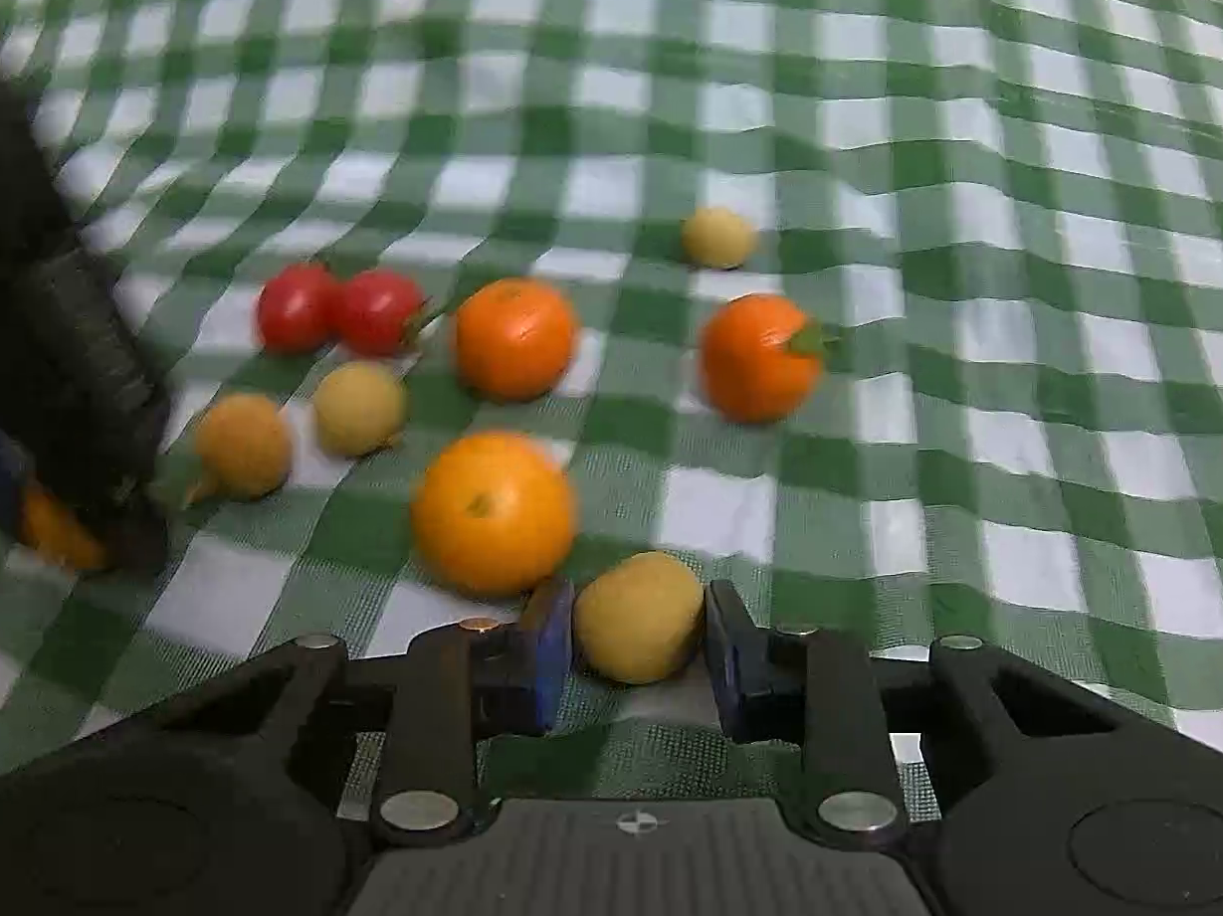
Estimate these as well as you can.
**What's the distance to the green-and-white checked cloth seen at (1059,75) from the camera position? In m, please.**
0.325 m.

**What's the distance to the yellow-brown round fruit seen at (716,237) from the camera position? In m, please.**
0.293 m.

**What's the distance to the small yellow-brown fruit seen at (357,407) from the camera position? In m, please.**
0.200 m.

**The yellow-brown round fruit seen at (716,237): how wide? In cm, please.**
2.9 cm.

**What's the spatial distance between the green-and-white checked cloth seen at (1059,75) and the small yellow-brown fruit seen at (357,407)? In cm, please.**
37.7 cm.

